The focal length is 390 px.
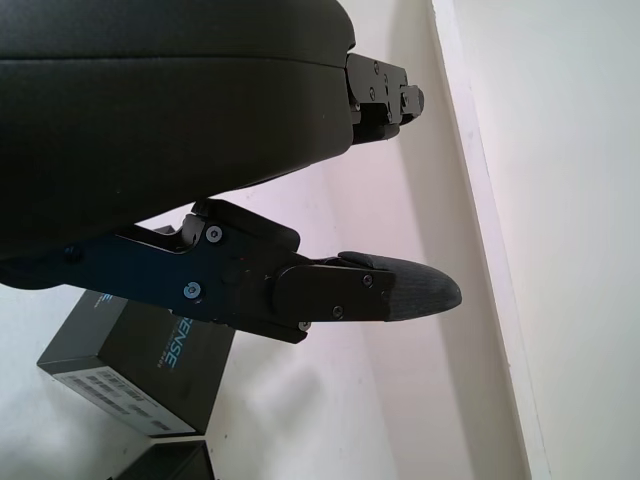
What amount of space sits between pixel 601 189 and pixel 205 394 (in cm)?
49.4

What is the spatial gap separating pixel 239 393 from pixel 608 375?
48.5 cm

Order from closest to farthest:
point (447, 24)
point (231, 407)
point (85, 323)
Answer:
point (85, 323) → point (231, 407) → point (447, 24)

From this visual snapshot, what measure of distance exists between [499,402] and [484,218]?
10.60 inches

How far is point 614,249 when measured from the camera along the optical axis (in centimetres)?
47.4

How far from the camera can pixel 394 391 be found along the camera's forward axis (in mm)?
587

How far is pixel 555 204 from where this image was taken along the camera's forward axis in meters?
0.48

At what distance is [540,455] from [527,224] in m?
0.30

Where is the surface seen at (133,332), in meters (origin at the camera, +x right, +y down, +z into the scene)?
(-0.083, 0.042, 0.174)

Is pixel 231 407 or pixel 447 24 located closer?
pixel 231 407

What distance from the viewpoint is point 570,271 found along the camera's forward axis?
1.608 ft

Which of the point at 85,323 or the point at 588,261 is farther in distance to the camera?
the point at 588,261

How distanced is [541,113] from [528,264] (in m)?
0.19

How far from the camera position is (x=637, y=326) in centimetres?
48.6

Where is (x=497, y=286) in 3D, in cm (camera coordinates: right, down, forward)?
(21.5, 5.9, 47.1)

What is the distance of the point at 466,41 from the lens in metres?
0.46

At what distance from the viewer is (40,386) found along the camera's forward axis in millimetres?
171

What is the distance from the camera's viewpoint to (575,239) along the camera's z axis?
482 millimetres

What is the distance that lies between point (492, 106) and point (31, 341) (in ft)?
1.62

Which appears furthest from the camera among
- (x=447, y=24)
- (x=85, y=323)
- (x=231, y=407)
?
(x=447, y=24)

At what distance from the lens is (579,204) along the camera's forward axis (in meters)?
0.47

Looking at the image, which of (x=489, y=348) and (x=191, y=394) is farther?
(x=489, y=348)

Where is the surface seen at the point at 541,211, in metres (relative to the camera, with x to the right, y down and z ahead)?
(0.276, -0.032, 0.484)
